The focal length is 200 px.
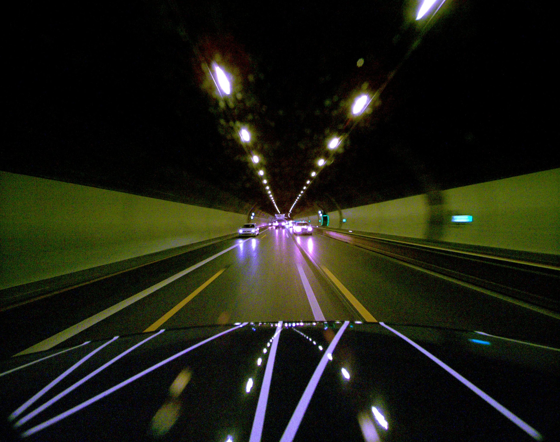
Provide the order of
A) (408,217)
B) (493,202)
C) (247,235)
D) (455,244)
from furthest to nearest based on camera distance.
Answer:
(247,235) → (408,217) → (455,244) → (493,202)

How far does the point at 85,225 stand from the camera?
23.7 ft

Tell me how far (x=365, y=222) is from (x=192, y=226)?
59.7 feet

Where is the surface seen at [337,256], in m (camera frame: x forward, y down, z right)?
(8.67, 1.47, 2.49)

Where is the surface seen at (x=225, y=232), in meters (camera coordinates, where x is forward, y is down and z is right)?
(24.18, 1.20, -6.86)

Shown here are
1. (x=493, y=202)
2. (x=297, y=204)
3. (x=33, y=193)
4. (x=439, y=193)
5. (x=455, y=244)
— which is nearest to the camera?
(x=33, y=193)

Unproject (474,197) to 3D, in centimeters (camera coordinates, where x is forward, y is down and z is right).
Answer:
(968, -127, 951)

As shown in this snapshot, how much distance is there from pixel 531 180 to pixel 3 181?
16.6 metres

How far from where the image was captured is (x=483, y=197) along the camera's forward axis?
9245 mm

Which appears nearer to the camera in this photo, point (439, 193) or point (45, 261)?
point (45, 261)

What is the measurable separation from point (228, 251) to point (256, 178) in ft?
48.8

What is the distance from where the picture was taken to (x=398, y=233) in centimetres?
1592

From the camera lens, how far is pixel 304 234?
23.1 metres

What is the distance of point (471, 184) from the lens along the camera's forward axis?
9616 mm

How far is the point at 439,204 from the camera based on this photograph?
11902 millimetres

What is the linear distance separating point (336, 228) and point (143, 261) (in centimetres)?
2684

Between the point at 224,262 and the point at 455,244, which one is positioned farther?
the point at 455,244

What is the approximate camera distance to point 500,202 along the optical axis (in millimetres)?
8550

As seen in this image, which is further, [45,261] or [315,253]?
[315,253]

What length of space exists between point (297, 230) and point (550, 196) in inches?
702

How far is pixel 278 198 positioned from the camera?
174 feet

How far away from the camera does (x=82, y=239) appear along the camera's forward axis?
7137mm

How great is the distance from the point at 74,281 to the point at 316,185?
95.1 ft
